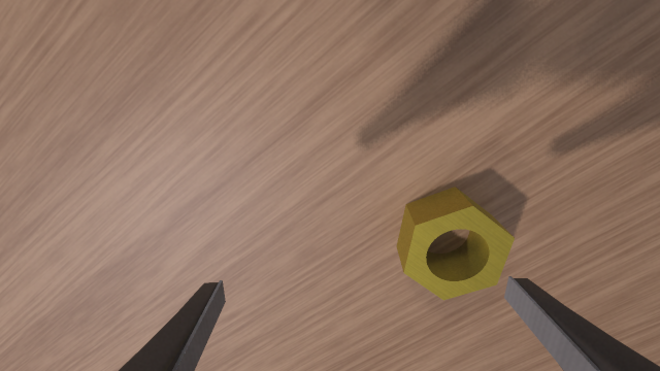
Camera-to-nut at (x=461, y=262) range (cm)? Format: JSON
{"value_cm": 13}

What's the distance to the spot at (x=536, y=145) from the camera position (cm)? Format: JSON
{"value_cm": 12}

Give me the depth of the spot at (x=228, y=13). Use cm. Format: JSON
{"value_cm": 11}

Which one is closer to the lens, the spot at (x=39, y=329) or the spot at (x=603, y=89), in this image? Format: JSON
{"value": "spot at (x=603, y=89)"}

Depth estimate for the spot at (x=326, y=132), please. Use cm. Format: JSON
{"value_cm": 13}

